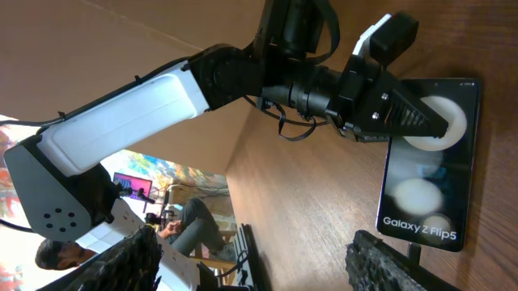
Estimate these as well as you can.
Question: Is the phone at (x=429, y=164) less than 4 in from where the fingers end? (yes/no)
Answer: No

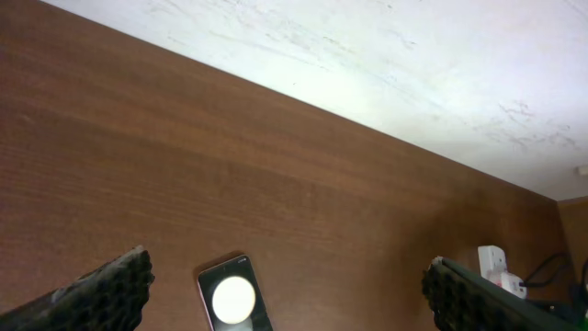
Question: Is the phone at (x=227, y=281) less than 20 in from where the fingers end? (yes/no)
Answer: Yes

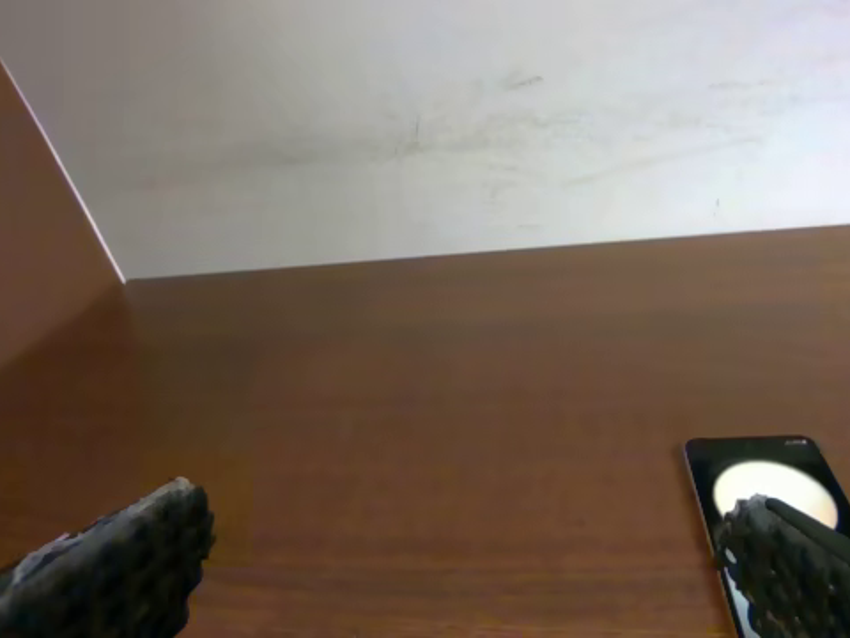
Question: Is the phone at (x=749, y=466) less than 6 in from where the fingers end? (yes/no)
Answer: No

